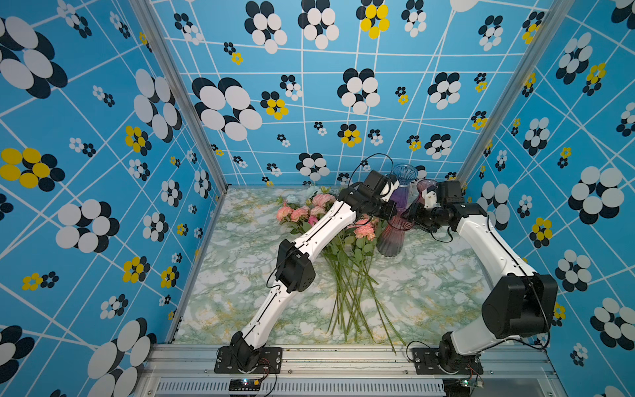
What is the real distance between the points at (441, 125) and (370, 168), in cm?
34.9
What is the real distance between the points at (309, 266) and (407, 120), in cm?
75.0
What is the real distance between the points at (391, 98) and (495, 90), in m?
0.38
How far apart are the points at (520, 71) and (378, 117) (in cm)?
47.9
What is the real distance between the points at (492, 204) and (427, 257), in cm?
35.4
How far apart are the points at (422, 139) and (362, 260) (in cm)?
59.1
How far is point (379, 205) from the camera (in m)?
0.76
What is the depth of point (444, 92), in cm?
90.5
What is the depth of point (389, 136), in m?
1.06
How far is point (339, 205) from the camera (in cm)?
64.8
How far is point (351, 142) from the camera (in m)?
1.07
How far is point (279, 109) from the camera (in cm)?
96.5
